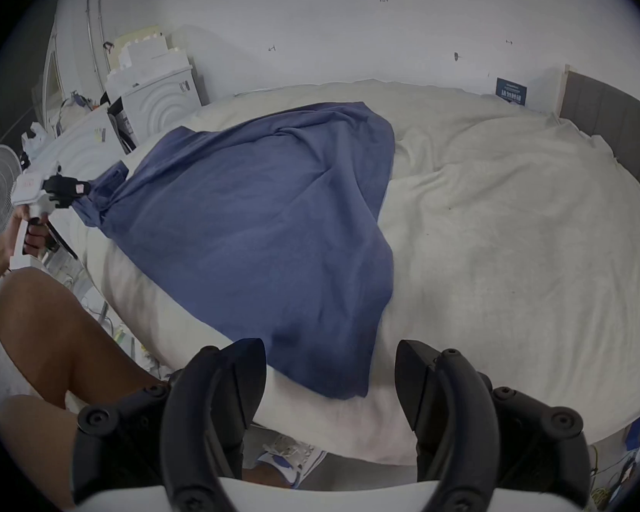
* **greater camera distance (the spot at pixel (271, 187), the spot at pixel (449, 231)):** the spot at pixel (271, 187)
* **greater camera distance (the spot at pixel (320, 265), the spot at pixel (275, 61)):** the spot at pixel (275, 61)
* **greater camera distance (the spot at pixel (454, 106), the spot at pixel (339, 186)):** the spot at pixel (454, 106)
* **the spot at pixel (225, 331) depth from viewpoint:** 13.8 centimeters
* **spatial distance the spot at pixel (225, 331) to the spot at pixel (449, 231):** 18.7 centimeters
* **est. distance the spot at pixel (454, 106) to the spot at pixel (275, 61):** 108.5 centimeters
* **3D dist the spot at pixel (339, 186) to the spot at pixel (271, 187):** 7.5 centimeters
